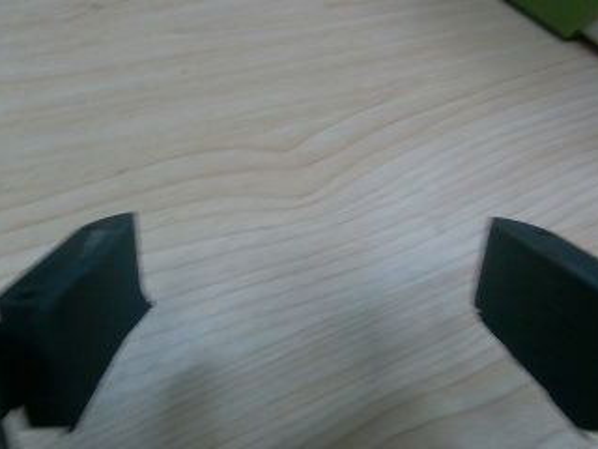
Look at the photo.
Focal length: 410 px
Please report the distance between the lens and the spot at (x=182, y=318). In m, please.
About 0.123 meters
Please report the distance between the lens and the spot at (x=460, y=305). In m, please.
About 0.131 meters
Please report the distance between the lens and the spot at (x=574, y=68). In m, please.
About 0.213 meters
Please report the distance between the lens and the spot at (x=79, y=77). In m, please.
About 0.192 meters
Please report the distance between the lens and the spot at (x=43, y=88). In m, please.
About 0.185 meters
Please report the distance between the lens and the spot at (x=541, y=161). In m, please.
About 0.171 meters
